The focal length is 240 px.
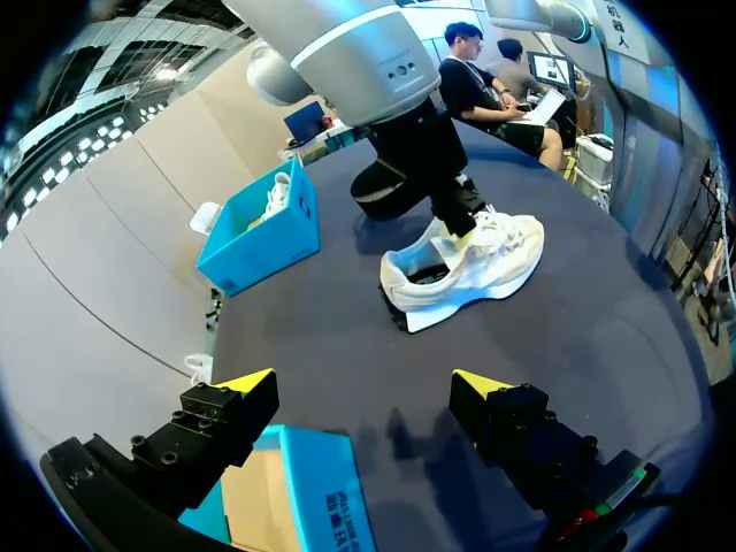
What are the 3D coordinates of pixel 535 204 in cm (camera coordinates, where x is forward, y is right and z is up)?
(40.8, 36.3, 16.6)

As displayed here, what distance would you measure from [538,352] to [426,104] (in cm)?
32.3

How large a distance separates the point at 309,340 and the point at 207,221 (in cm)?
175.2

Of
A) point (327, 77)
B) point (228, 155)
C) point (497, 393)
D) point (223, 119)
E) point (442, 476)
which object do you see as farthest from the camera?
point (228, 155)

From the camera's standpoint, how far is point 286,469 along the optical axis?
162mm

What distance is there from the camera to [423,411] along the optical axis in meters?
0.283

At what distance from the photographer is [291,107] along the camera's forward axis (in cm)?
187.0

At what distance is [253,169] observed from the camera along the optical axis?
241.9 centimetres

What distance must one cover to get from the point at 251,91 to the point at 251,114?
26.9 centimetres

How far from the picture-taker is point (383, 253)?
0.484m

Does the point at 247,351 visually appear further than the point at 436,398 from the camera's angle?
Yes

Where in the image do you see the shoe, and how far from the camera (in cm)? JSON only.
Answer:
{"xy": [472, 270], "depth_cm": 28.8}

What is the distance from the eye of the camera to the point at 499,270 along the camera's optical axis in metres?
0.304

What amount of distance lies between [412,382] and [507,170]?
555mm

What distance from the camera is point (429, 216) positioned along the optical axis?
499 millimetres

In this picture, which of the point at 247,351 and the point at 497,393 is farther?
the point at 247,351

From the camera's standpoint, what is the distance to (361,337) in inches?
15.29

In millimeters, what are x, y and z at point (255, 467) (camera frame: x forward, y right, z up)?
(290, -185, -314)
